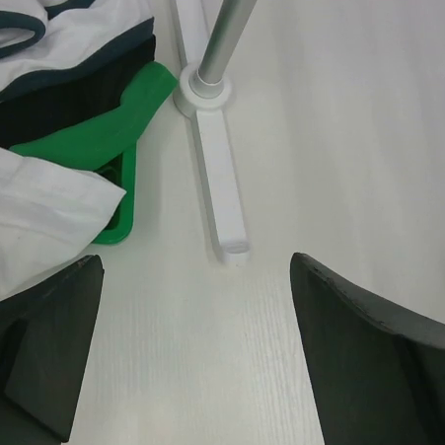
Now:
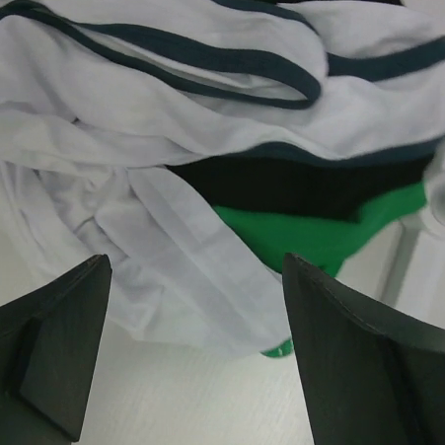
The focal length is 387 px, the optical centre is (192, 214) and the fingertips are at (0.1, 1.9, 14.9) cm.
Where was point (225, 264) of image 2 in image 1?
[32, 180]
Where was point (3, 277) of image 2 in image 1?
out of view
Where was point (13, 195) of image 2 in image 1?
out of view
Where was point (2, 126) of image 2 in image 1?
out of view
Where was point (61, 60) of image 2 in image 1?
out of view
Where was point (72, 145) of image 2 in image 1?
out of view
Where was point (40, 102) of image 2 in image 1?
out of view
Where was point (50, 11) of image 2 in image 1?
out of view
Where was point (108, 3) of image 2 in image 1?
out of view
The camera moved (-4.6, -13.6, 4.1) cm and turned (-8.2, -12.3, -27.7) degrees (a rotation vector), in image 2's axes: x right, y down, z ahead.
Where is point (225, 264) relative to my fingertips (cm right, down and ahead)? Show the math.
Same point in image 1: (32, 180)
Lens distortion: small
Without the rotation = (32, 180) rotated by (8.2, 12.3, 27.7) degrees = (162, 78)
Shift in y = 78 - 264 = -186 px
Pixels from centre = 78 - 214 = -136 px
Depth = (focal length × move down - pixels from centre × move ahead) / shift = (387 × (-13.6) - (-136) × 4.1) / (-186) = (-5263.2 - (-557.6)) / (-186) = -4705.6 / (-186) = 25.3 cm
Right of the camera = (x - centre x) × depth / focal length = (225 - 192) × 25.3 / 387 = 2.2 cm
Down from the camera = (y - centre y) × depth / focal length = (264 - 214) × 25.3 / 387 = 3.3 cm
Offset = (right, down, depth) - fingertips = (2.2, 3.3, 25.3) - (0.1, 1.9, 14.9) = (2.1, 1.4, 10.4) cm
Is that point where the fingertips would close? no
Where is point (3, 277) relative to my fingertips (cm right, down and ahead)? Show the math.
Same point in image 1: out of view, so can't triangulate
Depth by eye ≈ 33.0 cm
Right of the camera ≈ -16.3 cm
Down from the camera ≈ 5.4 cm
Offset = (right, down, depth) - fingertips = (-16.3, 5.4, 33.0) - (0.1, 1.9, 14.9) = (-16.4, 3.5, 18.1) cm
Is that point where the fingertips would close? no
